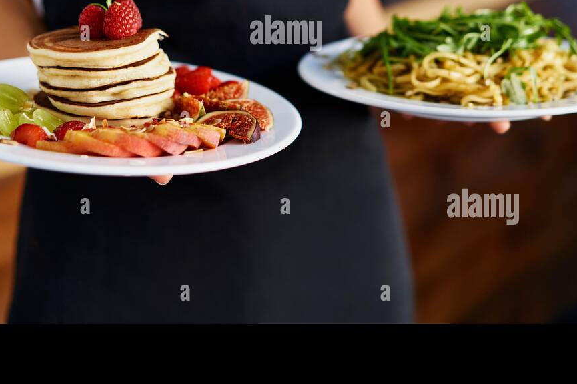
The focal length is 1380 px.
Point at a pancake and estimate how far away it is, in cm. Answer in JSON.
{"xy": [93, 49], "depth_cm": 97.7}
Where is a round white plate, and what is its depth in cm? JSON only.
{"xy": [93, 165], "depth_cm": 87.7}
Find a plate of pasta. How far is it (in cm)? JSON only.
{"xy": [475, 68], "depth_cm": 116.2}
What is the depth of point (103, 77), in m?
0.975
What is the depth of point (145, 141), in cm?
93.0
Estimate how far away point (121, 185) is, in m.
1.179
